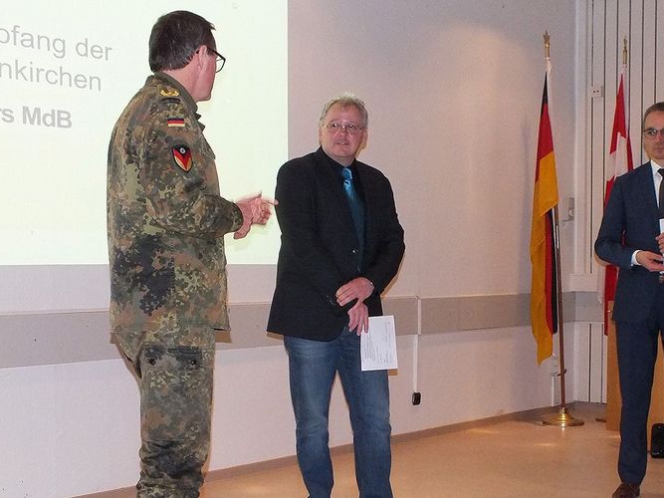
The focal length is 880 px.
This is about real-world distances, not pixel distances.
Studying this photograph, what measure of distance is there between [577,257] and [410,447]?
7.32ft

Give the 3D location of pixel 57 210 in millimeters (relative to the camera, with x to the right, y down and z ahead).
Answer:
(-1094, -153, 3562)

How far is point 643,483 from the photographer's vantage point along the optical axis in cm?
403

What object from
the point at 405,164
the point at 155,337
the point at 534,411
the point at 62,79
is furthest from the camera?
the point at 534,411

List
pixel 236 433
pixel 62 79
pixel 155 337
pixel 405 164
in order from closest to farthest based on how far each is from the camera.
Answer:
pixel 155 337
pixel 62 79
pixel 236 433
pixel 405 164

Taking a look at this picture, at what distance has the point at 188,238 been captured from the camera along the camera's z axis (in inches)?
88.5

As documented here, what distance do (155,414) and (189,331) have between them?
218 millimetres

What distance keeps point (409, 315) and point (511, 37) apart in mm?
2131

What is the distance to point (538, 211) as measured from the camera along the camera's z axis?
5719mm

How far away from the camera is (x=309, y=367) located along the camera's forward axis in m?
2.92

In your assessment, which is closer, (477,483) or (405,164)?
(477,483)

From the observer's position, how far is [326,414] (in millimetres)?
2957

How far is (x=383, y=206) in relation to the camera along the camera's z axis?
3.13 meters

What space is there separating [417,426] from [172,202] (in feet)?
11.0

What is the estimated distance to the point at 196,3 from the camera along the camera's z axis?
157 inches

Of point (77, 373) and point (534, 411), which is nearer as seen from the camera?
point (77, 373)

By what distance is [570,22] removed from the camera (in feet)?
20.9

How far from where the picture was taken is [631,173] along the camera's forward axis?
12.2ft

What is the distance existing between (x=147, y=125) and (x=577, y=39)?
16.2 ft

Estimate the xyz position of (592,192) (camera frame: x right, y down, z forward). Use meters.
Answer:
(1.88, -0.41, 6.27)

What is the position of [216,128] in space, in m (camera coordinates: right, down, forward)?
(-0.53, -0.55, 4.08)

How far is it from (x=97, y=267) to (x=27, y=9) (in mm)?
1056
